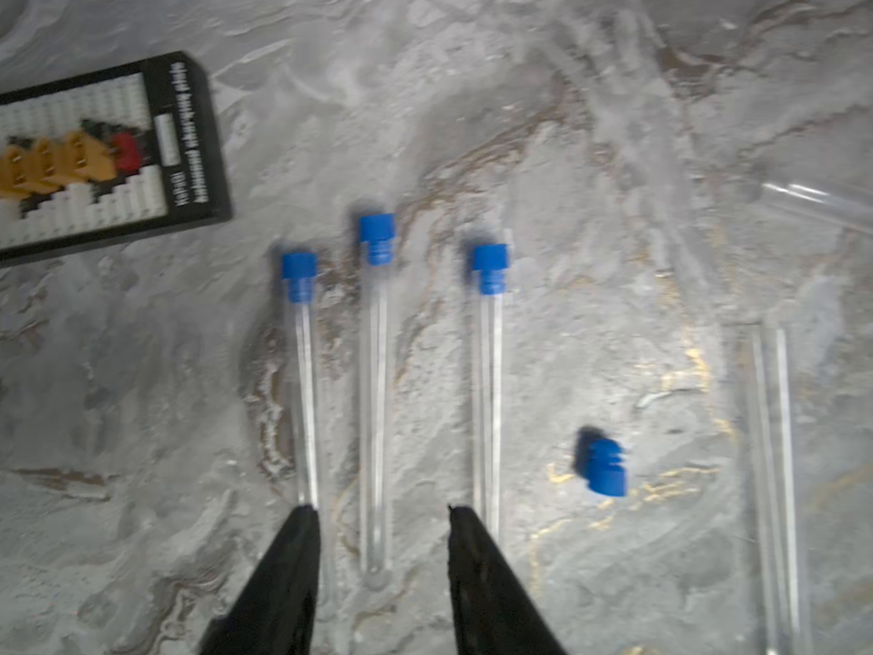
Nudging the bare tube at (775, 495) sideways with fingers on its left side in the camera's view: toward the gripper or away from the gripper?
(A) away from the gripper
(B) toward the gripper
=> (A)
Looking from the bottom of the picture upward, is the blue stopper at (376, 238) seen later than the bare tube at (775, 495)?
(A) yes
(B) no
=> (A)
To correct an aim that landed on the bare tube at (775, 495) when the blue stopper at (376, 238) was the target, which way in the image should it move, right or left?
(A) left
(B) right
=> (A)
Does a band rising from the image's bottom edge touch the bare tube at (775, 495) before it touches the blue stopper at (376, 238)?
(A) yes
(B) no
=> (A)
